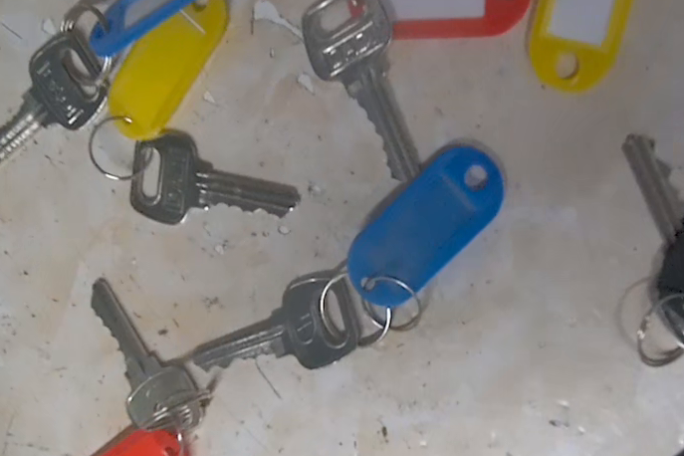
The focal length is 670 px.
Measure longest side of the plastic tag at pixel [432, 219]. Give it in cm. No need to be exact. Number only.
5

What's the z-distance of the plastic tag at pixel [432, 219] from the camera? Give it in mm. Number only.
182

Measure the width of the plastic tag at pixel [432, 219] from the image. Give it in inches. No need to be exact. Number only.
1

